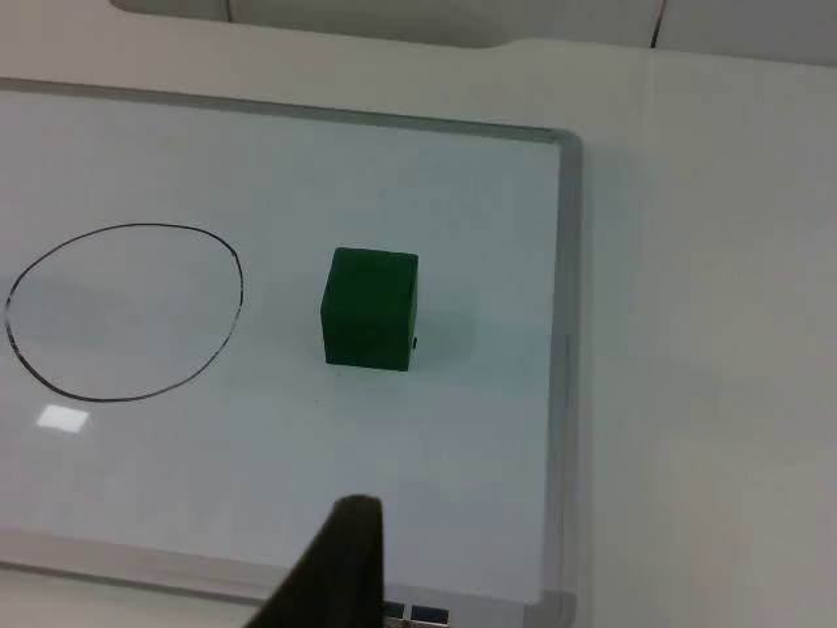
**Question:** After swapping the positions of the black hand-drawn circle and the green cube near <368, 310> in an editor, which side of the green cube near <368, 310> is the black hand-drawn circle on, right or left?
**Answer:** right

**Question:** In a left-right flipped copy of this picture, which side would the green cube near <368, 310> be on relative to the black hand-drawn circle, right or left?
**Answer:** left

